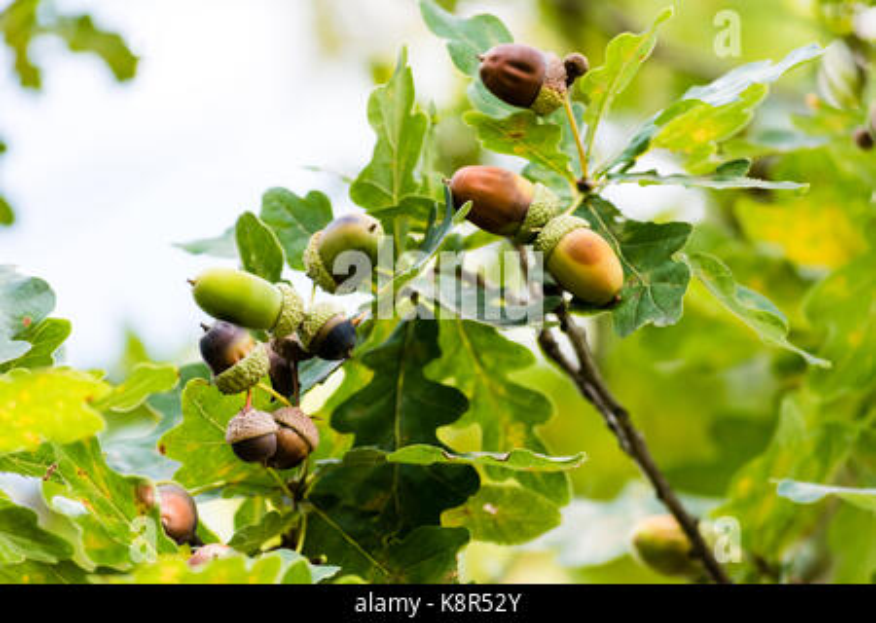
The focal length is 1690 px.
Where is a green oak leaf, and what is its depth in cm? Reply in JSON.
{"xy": [394, 493], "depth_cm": 43.9}
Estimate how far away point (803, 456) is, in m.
0.528
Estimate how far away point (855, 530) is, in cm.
56.5
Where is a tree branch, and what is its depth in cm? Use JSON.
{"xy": [625, 431], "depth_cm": 48.4}
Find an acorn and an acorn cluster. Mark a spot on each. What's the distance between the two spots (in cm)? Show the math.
Acorn: at (248, 300), depth: about 40.2 cm
Acorn cluster: at (538, 199), depth: about 43.0 cm
Gap in the image plane: about 7.5 cm
Depth gap = 43.0 - 40.2 = 2.8 cm
Straight-line distance = sqrt(gap in the image plane^2 + depth gap^2) = sqrt(7.5^2 + 2.8^2) = 8.0 cm
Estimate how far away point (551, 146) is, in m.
0.441
